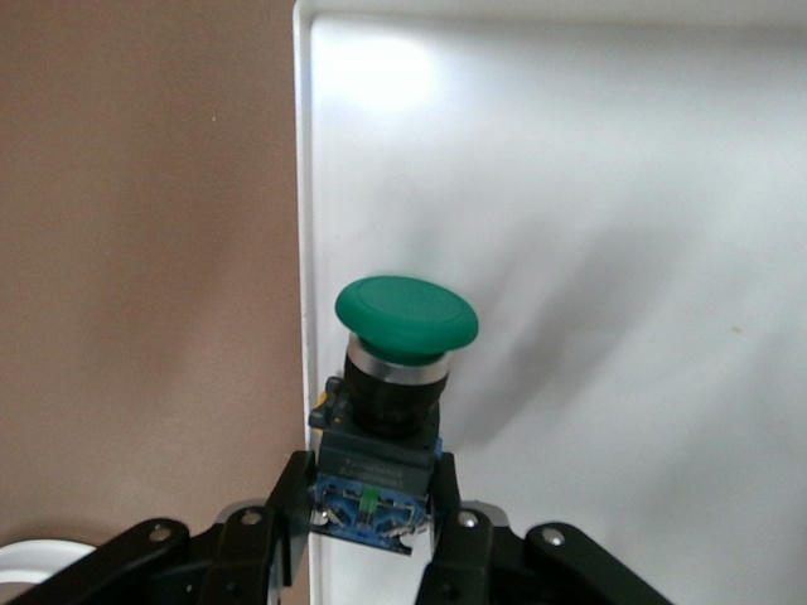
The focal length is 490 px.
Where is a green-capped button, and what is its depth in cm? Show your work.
Pixel: (407, 320)
Edges: (342, 320), (477, 320)
Span in pixels = 477 − 342 = 135 px
Real span ≈ 3.6 cm
Depth = focal length × real span / span in pixels = 490 × 3.6 / 135 = 13.1 cm
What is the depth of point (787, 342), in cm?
17.7
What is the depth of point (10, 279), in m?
0.246
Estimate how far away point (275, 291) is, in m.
0.239
